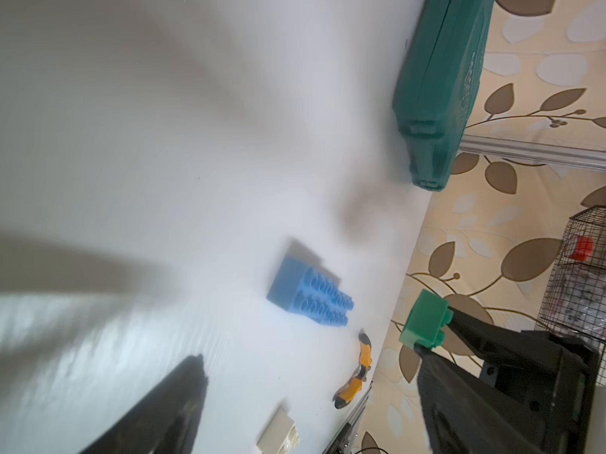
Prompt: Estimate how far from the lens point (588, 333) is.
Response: 17.8 inches

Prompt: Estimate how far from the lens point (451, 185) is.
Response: 29.3 inches

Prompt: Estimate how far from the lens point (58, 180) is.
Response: 2.9 inches

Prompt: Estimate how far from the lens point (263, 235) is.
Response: 5.9 inches

